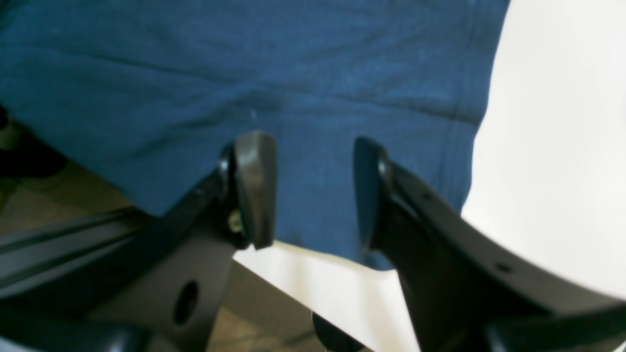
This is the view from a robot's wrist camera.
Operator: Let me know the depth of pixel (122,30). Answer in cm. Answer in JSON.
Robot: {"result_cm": 17.7}
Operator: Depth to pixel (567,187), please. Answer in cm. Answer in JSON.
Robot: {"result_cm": 17.9}
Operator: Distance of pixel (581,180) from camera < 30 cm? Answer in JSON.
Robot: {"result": true}
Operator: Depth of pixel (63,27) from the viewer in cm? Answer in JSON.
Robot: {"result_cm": 17.8}
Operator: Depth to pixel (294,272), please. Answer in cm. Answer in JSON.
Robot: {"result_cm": 17.9}
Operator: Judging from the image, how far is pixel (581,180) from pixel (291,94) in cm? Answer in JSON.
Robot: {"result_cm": 20.4}
